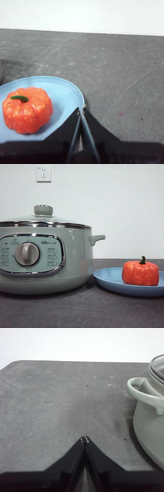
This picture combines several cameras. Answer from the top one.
Judging from the image, how far is the orange-red pumpkin at 27,110 from the blue plate at 61,90 in millimeters? No need to be exact. Use a full sentence.
As the crow flies, the orange-red pumpkin at 27,110 to the blue plate at 61,90 is 123 millimetres.
At what distance from the camera does the blue plate at 61,90 appear in millimeters? No need to be exact. Tell me briefly.
The depth of the blue plate at 61,90 is 347 millimetres.
Along the viewing direction, how far away is the orange-red pumpkin at 27,110 in millimeters? No need to be exact. Use a full sentence.
Relative to the camera, the orange-red pumpkin at 27,110 sits at a depth of 232 millimetres.
Need depth of pixel 145,9 from the camera. [millimeters] No need to be exact. Answer in a sentence.
The distance from the camera to pixel 145,9 comes out to 651 millimetres.
Check whether the distance from the camera to pixel 142,121 is below 100 millimetres.
no
is the camera less than 1000 millimetres away from pixel 113,19
yes
